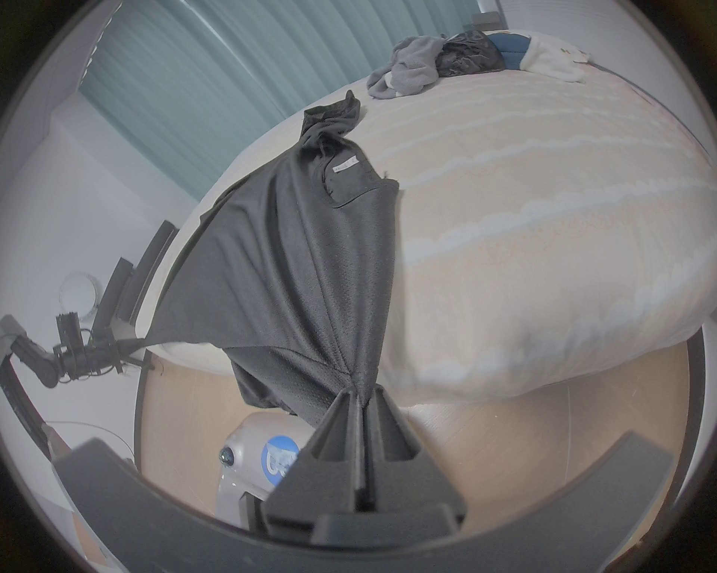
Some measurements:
[INFO] greater camera distance (pixel (x=313, y=257), pixel (x=236, y=307)): Pixel (x=236, y=307)
[INFO] depth of pixel (x=431, y=348): 94 millimeters
[INFO] pixel (x=249, y=140)-pixel (x=515, y=340) closer to camera: Pixel (x=515, y=340)
[INFO] pixel (x=478, y=292) observed depth: 90 millimeters
[INFO] pixel (x=439, y=118) z-depth: 185 millimeters
